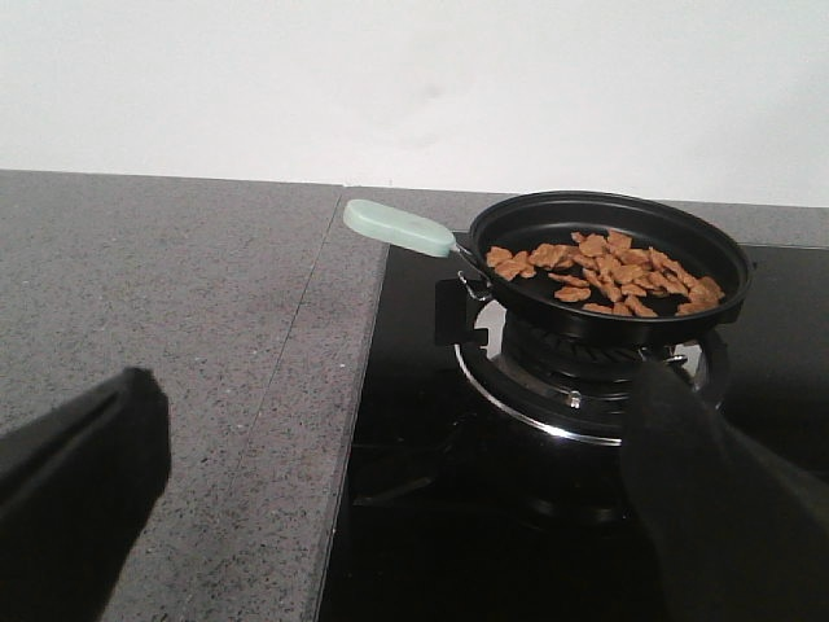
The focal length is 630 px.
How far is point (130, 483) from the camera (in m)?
0.085
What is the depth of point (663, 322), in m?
0.320
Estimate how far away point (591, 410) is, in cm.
37.5
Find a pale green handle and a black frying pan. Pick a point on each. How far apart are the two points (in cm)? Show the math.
Pale green handle: at (378, 220), depth ≈ 34.6 cm
Black frying pan: at (516, 223), depth ≈ 44.9 cm
Gap in the image plane ≈ 9.2 cm
Depth gap = 44.9 - 34.6 = 10.3 cm
Straight-line distance = √(gap in the image plane² + depth gap²) = √(9.2² + 10.3²) = 13.8 cm
